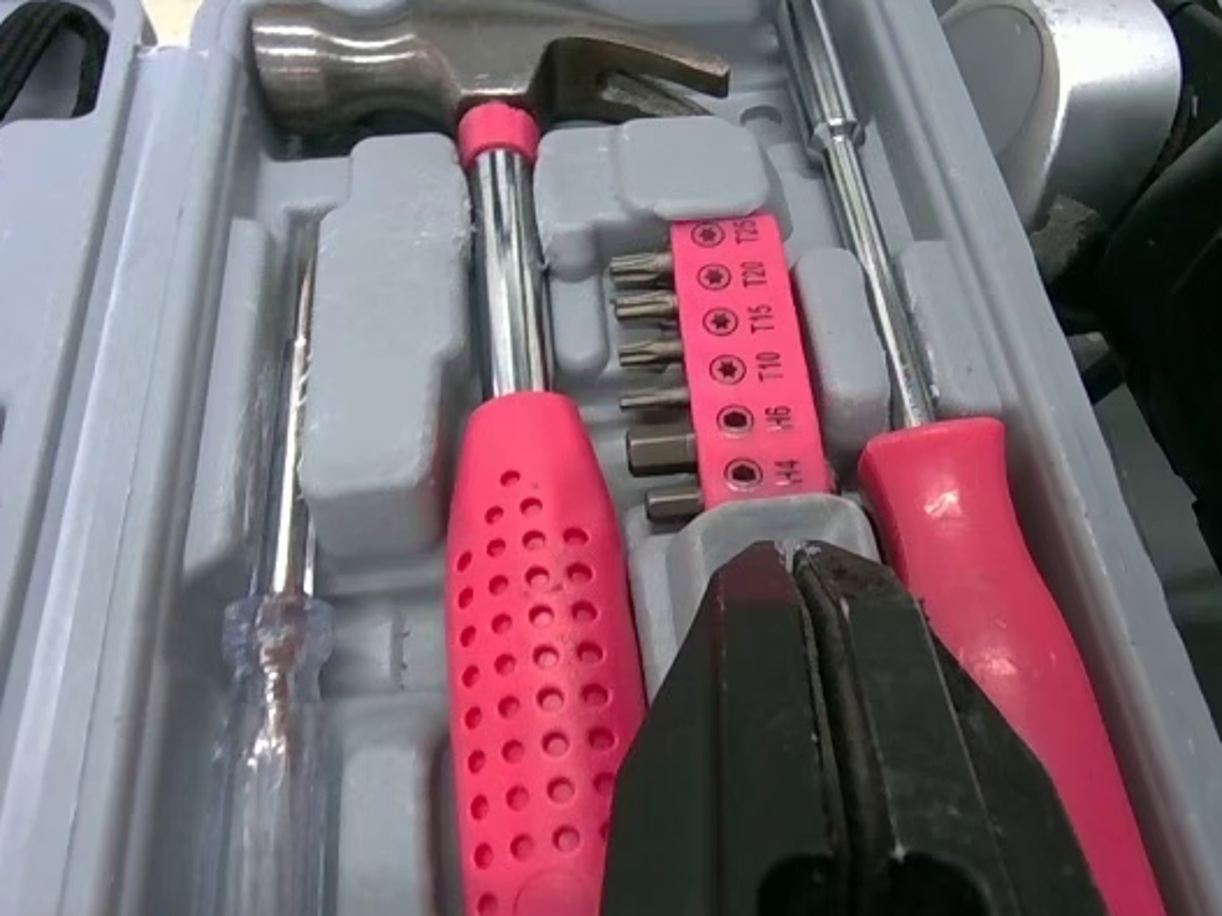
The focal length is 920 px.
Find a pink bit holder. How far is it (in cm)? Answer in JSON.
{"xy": [733, 353], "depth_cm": 11.7}
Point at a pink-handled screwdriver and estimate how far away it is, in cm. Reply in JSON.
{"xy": [988, 601], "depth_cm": 10.4}
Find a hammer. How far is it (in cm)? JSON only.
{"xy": [490, 70], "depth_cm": 14.0}
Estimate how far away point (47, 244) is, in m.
0.116
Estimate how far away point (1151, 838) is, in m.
0.097
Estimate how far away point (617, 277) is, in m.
0.125
